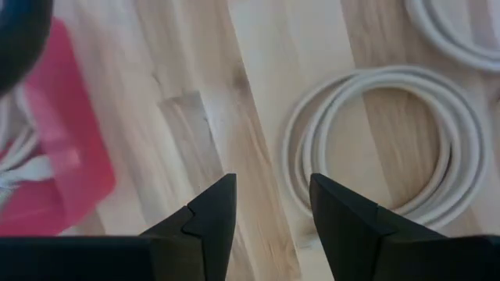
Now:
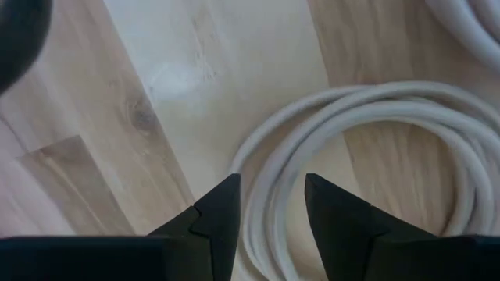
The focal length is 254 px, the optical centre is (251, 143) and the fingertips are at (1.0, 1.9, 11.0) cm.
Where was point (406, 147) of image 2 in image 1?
[404, 108]
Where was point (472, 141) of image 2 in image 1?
[447, 105]
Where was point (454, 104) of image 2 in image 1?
[433, 80]
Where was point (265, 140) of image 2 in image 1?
[312, 101]
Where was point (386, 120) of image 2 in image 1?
[391, 89]
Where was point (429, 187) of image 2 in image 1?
[421, 139]
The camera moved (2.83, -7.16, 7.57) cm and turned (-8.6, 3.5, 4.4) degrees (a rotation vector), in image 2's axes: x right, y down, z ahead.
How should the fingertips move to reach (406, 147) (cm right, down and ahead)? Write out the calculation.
Match in image 1: (404, 108)
Lens distortion: small
With the camera's turn undone = (404, 108) rotated by (8.6, -3.5, -4.4) degrees = (384, 59)
Disparity in y = 59 - 147 = -88 px
Pixels from centre = 59 - 143 = -84 px
Depth = (focal length * move down - pixels from centre * move ahead) / disparity = (254 * (-7.16) - (-84) * 7.57) / (-88) = (-1818.64 - (-635.88)) / (-88) = -1182.76 / (-88) = 13.4 cm
Right of the camera = (x - centre x) * depth / focal length = (406 - 251) * 13.4 / 254 = 8.2 cm
Down from the camera = (y - centre y) * depth / focal length = (147 - 143) * 13.4 / 254 = 0.2 cm
Offset = (right, down, depth) - fingertips = (8.2, 0.2, 13.4) - (1.0, 1.9, 11.0) = (7.2, -1.7, 2.4) cm
Would the fingertips close on that exact spot? no
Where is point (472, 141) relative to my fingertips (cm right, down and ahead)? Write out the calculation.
Match in image 1: (447, 105)
Lens distortion: small
With the camera's turn undone = (447, 105) rotated by (8.6, -3.5, -4.4) degrees = (425, 53)
Disparity in y = 53 - 141 = -88 px
Pixels from centre = 53 - 143 = -90 px
Depth = (focal length * move down - pixels from centre * move ahead) / disparity = (254 * (-7.16) - (-90) * 7.57) / (-88) = (-1818.64 - (-681.3)) / (-88) = -1137.34 / (-88) = 12.9 cm
Right of the camera ≈ 11.4 cm
Down from the camera ≈ -0.1 cm
Offset = (right, down, depth) - fingertips = (11.4, -0.1, 12.9) - (1.0, 1.9, 11.0) = (10.4, -2.0, 1.9) cm
Would the fingertips close on that exact spot? no
